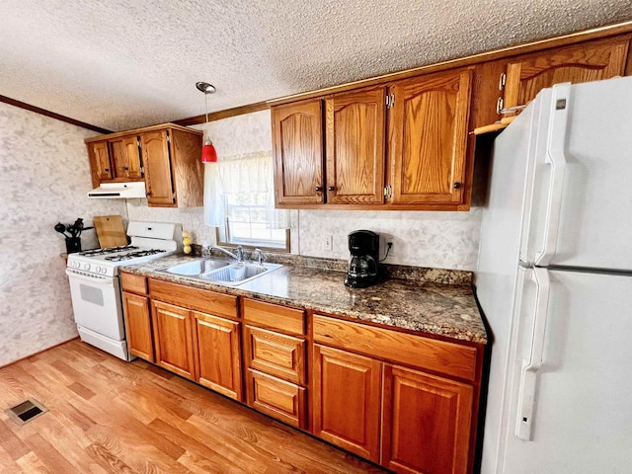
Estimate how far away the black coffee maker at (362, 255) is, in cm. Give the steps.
Edge pixels: (365, 229), (361, 287)
True size ≈ 37.3 cm
Apparent size = √((365 - 361)² + (287 - 229)²) = 58 px
Focal length ≈ 270 px
Distance = focal length × true size / apparent size = 270 × 37.3 / 58 = 173.6 cm
